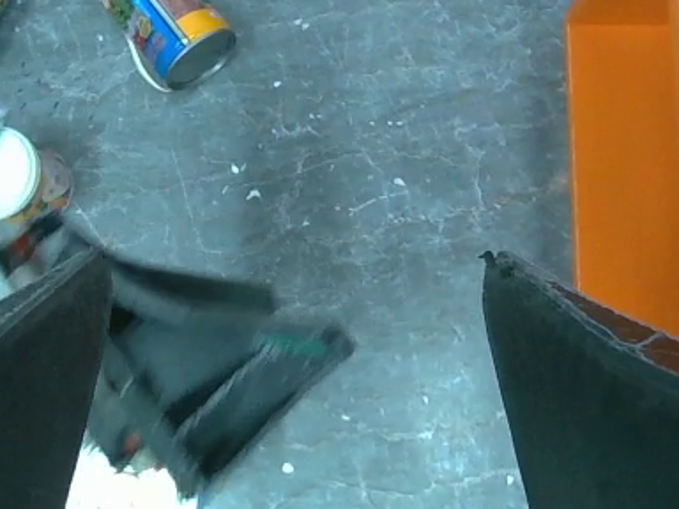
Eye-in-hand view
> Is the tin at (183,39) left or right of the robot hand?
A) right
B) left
B)
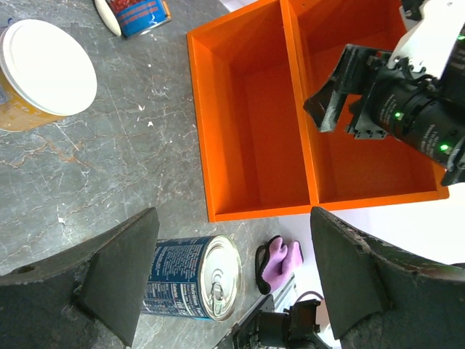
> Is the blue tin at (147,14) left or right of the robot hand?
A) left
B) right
A)
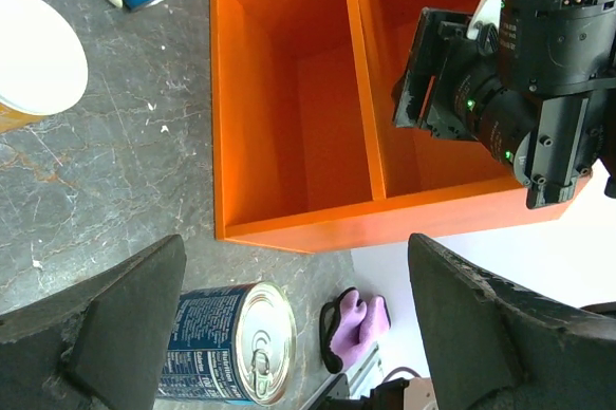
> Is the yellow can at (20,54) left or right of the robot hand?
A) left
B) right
A)
